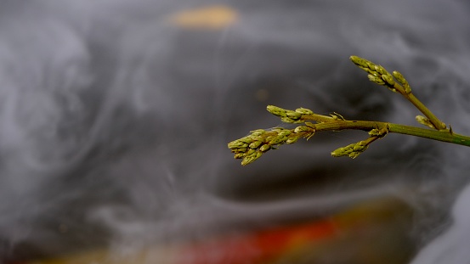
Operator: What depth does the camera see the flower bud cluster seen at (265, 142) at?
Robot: ~0.268 m
